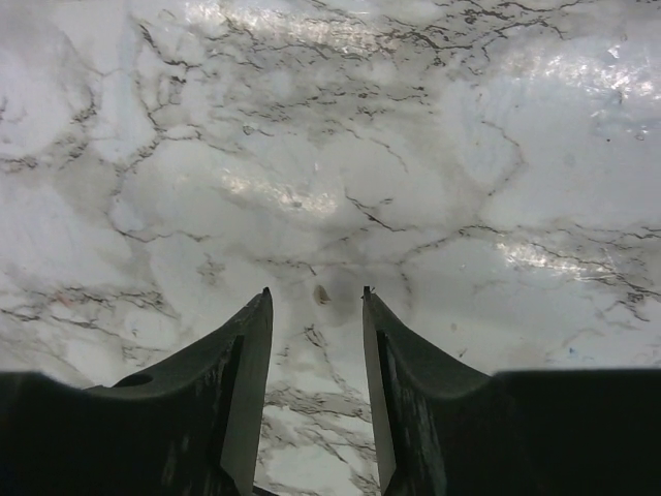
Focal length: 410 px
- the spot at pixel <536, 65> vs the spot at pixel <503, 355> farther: the spot at pixel <503, 355>
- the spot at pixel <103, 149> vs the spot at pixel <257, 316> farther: the spot at pixel <103, 149>
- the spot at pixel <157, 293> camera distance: 219 mm
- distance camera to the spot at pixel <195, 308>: 215 mm
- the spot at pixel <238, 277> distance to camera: 202 mm
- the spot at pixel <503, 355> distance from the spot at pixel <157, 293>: 177 mm
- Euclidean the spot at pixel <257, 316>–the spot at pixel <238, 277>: 84 mm
